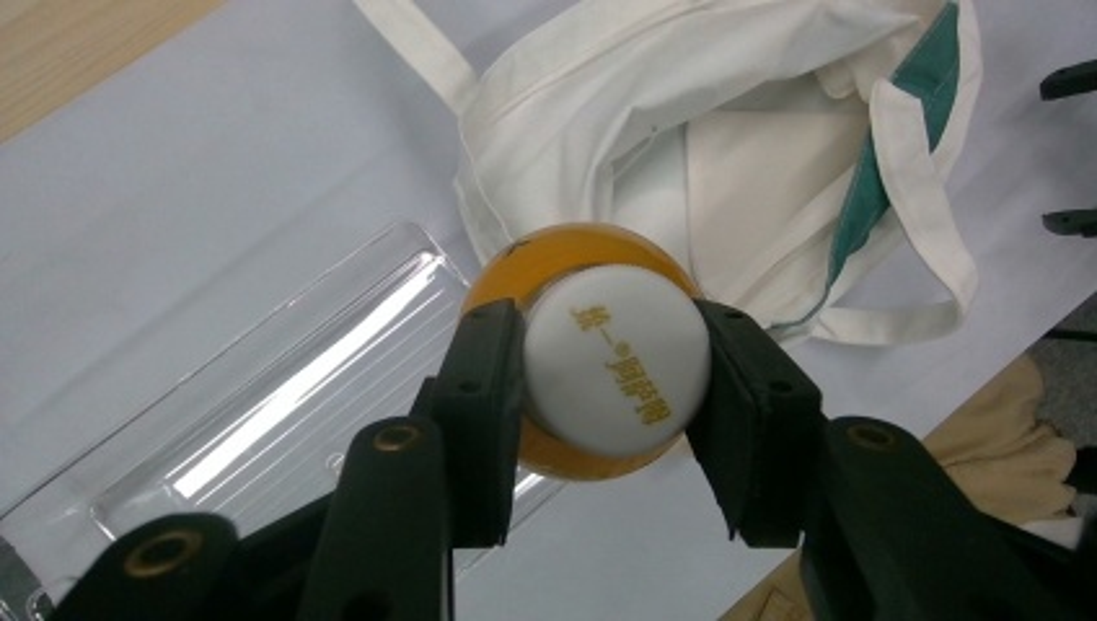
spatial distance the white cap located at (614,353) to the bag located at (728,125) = 324 mm
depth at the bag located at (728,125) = 368 mm
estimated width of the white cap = 30 mm
